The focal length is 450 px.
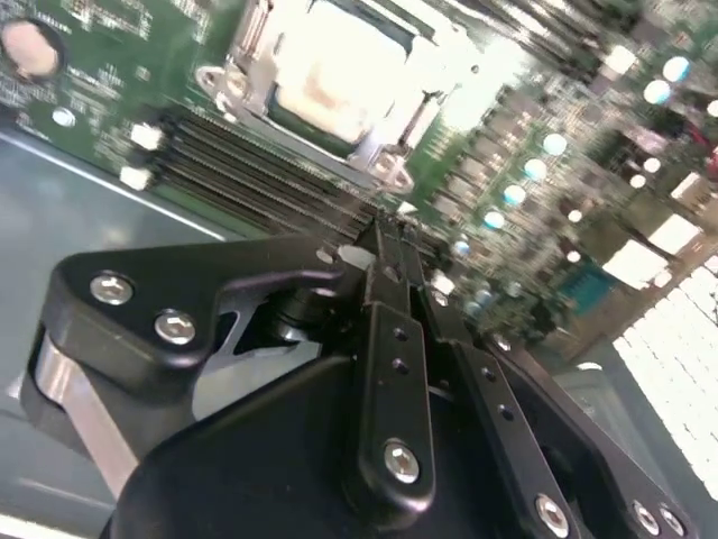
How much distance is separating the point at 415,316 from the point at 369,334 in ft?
0.110

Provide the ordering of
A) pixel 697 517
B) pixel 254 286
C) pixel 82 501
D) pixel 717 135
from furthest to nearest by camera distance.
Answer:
pixel 82 501 → pixel 717 135 → pixel 697 517 → pixel 254 286

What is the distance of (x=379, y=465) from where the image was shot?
0.197 ft

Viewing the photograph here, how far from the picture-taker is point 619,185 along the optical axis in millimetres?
201

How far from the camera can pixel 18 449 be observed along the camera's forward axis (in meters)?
0.264

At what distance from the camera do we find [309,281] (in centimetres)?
10.3

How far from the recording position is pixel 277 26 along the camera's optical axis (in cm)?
16.7

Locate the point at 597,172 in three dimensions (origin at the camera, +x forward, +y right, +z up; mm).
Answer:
(198, 108, 43)

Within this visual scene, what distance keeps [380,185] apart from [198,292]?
13.8 cm

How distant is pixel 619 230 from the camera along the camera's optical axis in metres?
0.195

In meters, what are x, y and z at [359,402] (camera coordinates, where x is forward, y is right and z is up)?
(0.071, 0.000, -0.022)

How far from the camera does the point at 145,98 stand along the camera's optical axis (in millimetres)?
190

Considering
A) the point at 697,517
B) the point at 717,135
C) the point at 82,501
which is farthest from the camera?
the point at 82,501

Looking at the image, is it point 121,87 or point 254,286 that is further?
point 121,87

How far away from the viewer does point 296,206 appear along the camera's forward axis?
212 mm

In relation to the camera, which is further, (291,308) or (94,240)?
(94,240)

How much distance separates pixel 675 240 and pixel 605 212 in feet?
0.106

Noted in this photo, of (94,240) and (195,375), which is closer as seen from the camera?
(195,375)

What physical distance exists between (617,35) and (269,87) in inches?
5.21

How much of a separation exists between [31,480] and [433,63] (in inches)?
11.98

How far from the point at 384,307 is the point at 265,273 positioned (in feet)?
0.089

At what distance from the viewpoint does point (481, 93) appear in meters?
0.182

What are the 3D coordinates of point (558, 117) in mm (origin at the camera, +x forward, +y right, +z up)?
(186, 85, 63)
